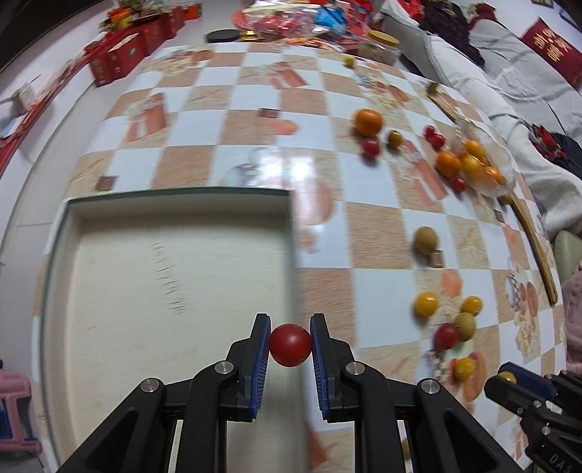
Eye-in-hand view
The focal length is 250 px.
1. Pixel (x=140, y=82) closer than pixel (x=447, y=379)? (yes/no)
no
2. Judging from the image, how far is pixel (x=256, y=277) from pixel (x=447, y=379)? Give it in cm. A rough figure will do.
~20 cm
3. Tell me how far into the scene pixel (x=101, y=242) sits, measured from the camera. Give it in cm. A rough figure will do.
~17 cm
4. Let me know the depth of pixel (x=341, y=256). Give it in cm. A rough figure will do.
~20 cm
